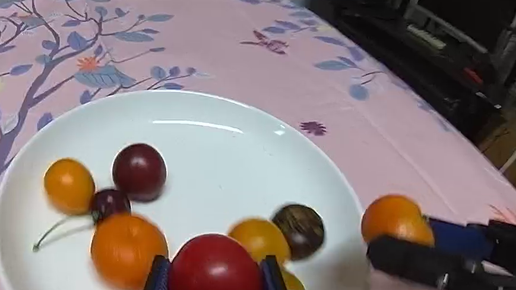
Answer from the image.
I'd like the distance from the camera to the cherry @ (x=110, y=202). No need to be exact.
9 in.
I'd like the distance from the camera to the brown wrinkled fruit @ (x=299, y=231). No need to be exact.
10 in.
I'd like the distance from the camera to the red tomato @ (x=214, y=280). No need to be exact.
4 in.
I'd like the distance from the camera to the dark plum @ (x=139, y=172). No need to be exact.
10 in.
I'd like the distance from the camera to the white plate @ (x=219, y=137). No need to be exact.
13 in.
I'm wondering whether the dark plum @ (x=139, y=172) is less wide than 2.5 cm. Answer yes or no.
No.
